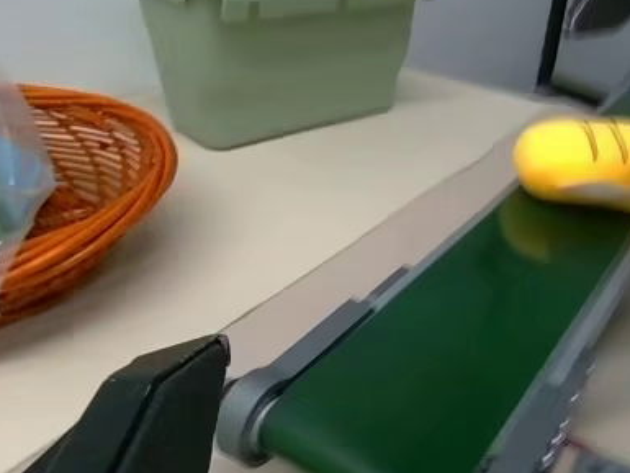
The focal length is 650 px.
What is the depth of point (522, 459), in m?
0.217
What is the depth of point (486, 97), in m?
0.783
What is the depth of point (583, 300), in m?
0.299
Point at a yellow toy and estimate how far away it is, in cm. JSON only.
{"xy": [599, 162], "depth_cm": 35.0}
